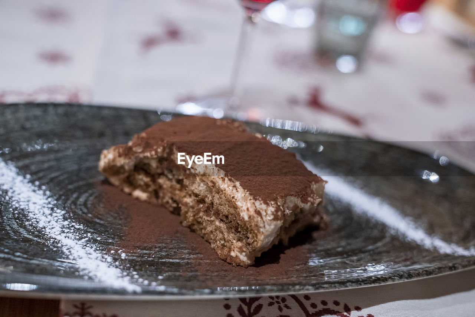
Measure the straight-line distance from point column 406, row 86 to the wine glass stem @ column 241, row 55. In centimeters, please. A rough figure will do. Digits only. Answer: 24
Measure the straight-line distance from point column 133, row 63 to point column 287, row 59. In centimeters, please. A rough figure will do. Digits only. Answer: 20
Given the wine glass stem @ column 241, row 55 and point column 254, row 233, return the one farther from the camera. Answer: wine glass stem @ column 241, row 55
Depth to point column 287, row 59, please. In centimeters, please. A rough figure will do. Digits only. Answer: 80
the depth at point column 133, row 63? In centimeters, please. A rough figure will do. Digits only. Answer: 71
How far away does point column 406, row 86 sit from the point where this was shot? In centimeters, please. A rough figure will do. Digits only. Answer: 78
